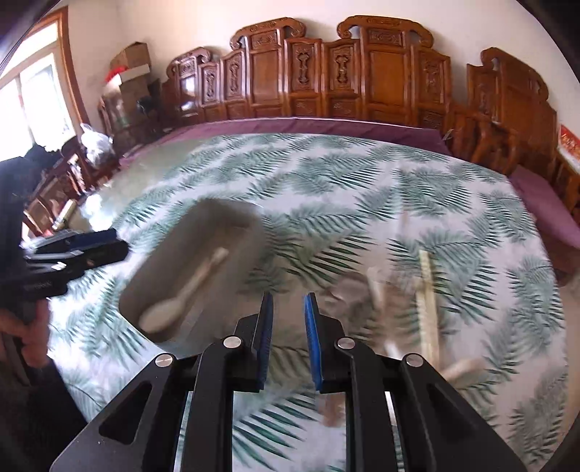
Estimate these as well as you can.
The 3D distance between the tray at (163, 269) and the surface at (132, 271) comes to 0.09 metres.
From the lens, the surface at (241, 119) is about 1.30 metres away.
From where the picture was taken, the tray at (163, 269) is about 0.28 metres away.
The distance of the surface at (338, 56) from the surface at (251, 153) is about 0.91 metres.
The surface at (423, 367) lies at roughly 0.06 metres from the camera.
